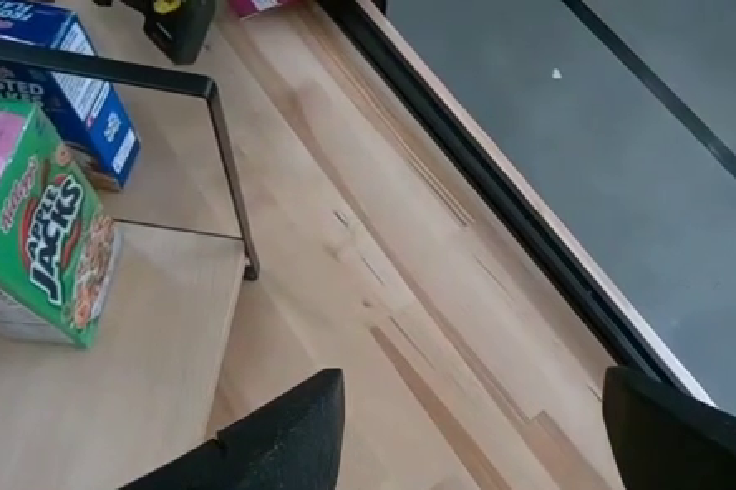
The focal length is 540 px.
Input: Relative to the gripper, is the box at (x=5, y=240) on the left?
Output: Yes
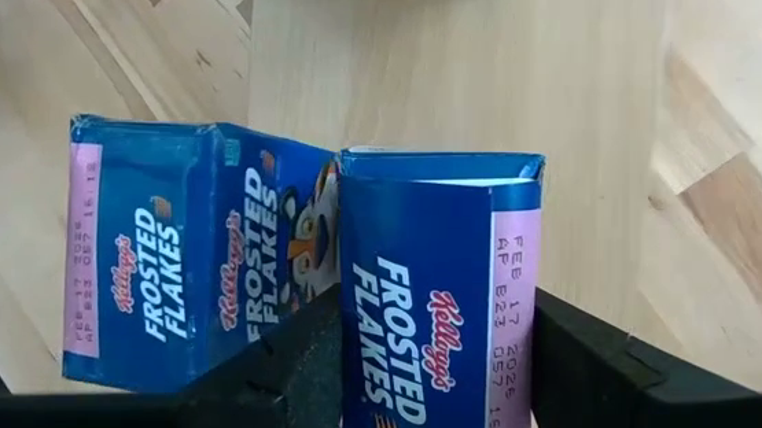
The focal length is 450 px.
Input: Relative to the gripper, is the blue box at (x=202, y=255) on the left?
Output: Yes
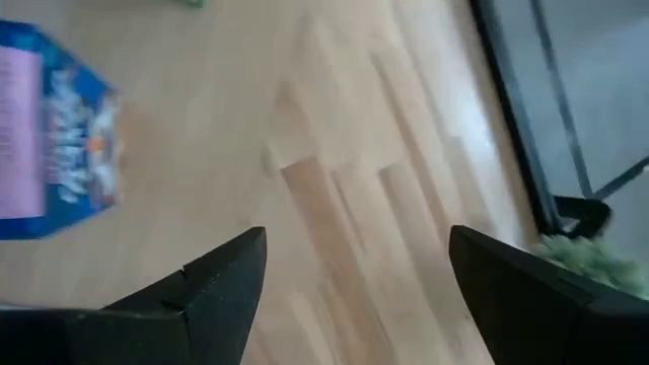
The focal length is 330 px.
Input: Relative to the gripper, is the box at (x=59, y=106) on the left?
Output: Yes
